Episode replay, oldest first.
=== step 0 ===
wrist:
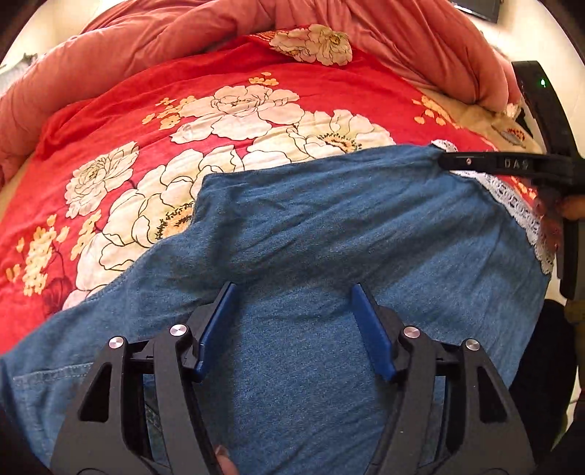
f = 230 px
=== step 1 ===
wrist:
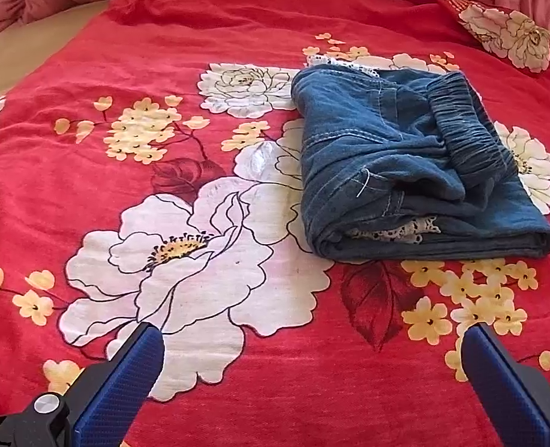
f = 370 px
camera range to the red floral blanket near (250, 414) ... 6 in.
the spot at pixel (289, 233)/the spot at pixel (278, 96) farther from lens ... The spot at pixel (278, 96).
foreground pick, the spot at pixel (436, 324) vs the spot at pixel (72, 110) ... The spot at pixel (436, 324).
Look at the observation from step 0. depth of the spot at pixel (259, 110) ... 9 in.
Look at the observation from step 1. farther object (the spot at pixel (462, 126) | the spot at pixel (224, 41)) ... The spot at pixel (224, 41).
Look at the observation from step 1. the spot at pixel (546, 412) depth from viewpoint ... 2 in.
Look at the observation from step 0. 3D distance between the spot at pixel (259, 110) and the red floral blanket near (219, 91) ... 4 in.
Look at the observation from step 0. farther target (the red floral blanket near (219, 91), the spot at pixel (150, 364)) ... The red floral blanket near (219, 91).
